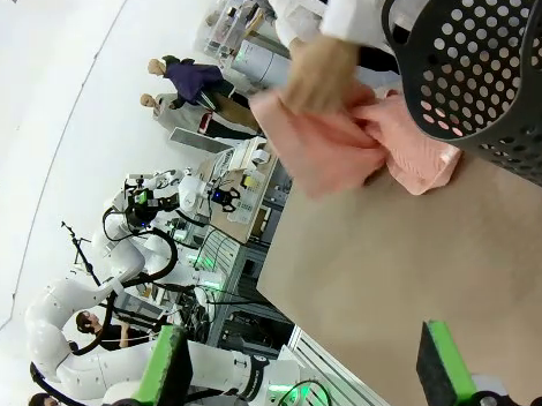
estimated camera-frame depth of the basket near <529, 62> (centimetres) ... 25
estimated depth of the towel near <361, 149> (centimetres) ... 78
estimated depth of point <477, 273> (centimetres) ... 50
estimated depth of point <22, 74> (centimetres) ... 343
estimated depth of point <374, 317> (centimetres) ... 67
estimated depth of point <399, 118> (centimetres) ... 71
